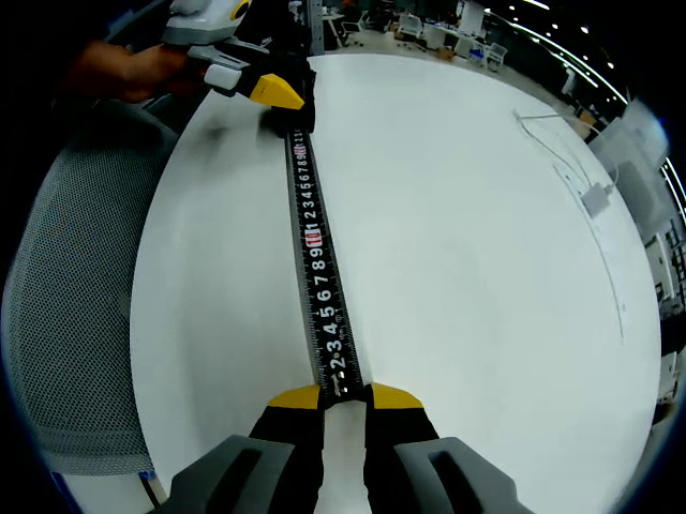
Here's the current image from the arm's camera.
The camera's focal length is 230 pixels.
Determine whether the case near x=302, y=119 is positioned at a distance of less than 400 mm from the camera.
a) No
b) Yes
b
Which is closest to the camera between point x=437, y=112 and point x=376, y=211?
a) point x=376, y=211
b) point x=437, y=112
a
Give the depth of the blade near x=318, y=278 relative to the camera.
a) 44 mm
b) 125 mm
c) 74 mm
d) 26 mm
b
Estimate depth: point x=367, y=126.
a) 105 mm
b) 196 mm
b
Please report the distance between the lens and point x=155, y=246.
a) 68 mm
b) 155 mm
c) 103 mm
b
